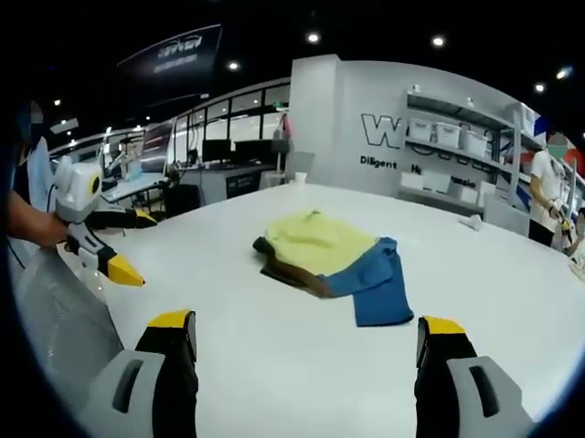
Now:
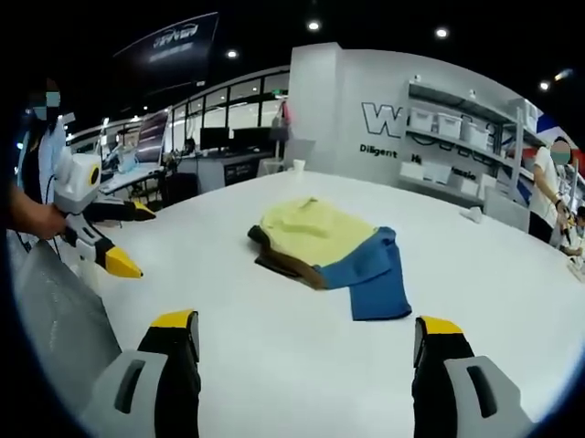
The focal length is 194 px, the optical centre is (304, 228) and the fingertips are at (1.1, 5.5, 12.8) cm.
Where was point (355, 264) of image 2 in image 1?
[358, 273]
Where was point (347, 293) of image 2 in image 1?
[351, 300]
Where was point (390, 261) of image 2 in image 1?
[392, 269]
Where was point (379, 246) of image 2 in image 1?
[381, 256]
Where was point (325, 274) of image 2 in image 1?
[330, 283]
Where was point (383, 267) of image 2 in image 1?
[385, 275]
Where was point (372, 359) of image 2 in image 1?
[375, 363]
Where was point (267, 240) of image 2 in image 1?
[272, 251]
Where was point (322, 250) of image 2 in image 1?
[325, 260]
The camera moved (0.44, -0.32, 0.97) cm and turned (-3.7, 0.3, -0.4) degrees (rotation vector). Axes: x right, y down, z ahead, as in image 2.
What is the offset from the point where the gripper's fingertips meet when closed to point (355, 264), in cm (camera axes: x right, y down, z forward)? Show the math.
Same point in image 1: (358, 273)
Lens distortion: small
With the camera's turn undone = (358, 273) rotated by (3.7, -0.3, 0.4) degrees = (356, 260)
Parallax in y = 260 - 264 = -4 px, too small to triangulate
Depth ≈ 33.1 cm
Right of the camera ≈ 9.1 cm
Down from the camera ≈ 6.3 cm
Offset = (right, down, depth) - fingertips = (9.1, 6.3, 33.1) - (1.1, 5.5, 12.8) = (8.0, 0.8, 20.3) cm
If I closed now, would that point be between the fingertips? no
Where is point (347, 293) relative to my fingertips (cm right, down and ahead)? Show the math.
Same point in image 1: (351, 300)
Lens distortion: small
With the camera's turn undone = (351, 300) rotated by (3.7, -0.3, 0.4) degrees = (348, 286)
Parallax in y = 286 - 293 = -7 px, too small to triangulate
Depth ≈ 27.6 cm
Right of the camera ≈ 6.6 cm
Down from the camera ≈ 9.8 cm
Offset = (right, down, depth) - fingertips = (6.6, 9.8, 27.6) - (1.1, 5.5, 12.8) = (5.5, 4.3, 14.8) cm
If I closed now, would that point be between the fingertips? no
